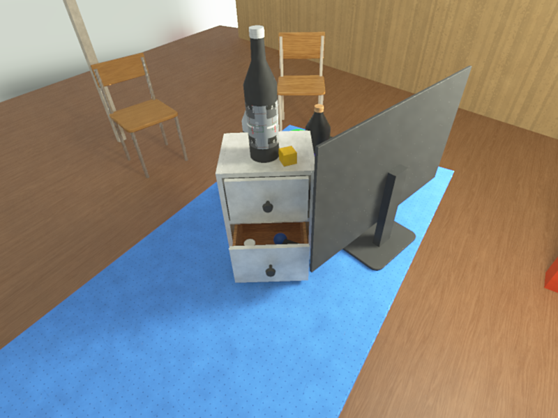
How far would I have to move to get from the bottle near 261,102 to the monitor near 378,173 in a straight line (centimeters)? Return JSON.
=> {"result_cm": 34.2}
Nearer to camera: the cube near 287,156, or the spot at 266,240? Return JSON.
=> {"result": "cube near 287,156"}
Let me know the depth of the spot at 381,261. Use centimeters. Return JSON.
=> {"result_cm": 101.6}
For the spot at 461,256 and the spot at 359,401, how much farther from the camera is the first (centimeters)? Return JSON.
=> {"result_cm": 61.8}
